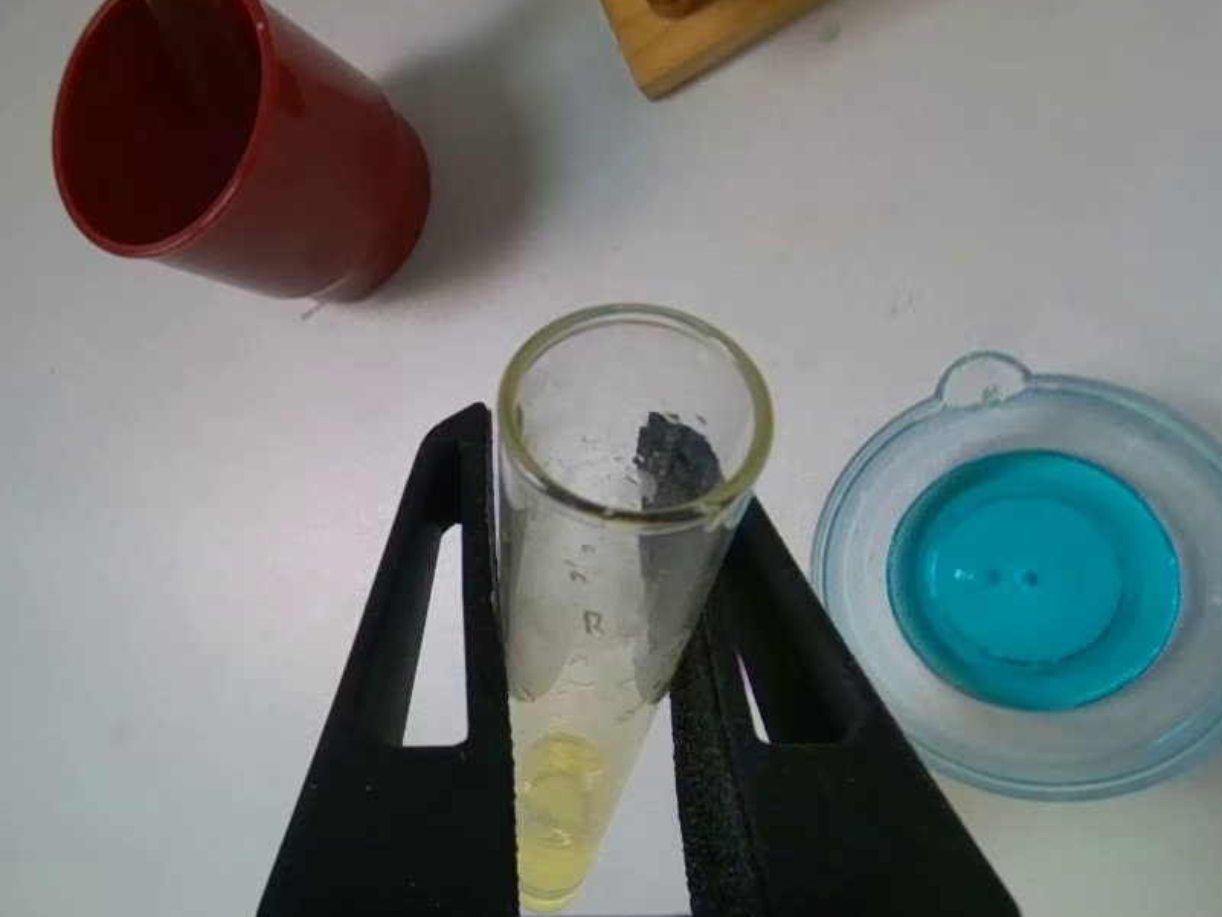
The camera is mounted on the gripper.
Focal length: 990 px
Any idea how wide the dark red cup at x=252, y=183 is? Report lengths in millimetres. Approx. 76 mm
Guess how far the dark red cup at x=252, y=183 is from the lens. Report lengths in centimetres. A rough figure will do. Approx. 25 cm
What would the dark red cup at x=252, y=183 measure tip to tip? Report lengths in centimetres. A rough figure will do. Approx. 11 cm
